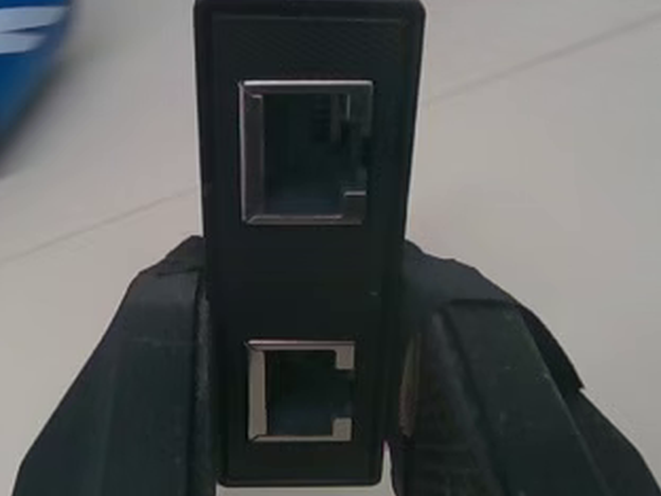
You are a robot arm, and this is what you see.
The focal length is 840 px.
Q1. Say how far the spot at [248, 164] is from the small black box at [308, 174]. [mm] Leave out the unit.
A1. 6

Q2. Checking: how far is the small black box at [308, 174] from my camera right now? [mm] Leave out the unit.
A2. 77

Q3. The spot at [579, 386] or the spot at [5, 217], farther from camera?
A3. spot at [5, 217]

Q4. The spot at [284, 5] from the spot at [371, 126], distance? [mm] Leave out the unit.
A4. 13

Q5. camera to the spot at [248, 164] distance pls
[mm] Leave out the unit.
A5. 76

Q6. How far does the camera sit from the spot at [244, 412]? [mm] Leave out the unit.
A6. 87

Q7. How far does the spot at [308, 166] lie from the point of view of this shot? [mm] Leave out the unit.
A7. 77

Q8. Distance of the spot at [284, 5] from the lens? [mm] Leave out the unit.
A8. 71

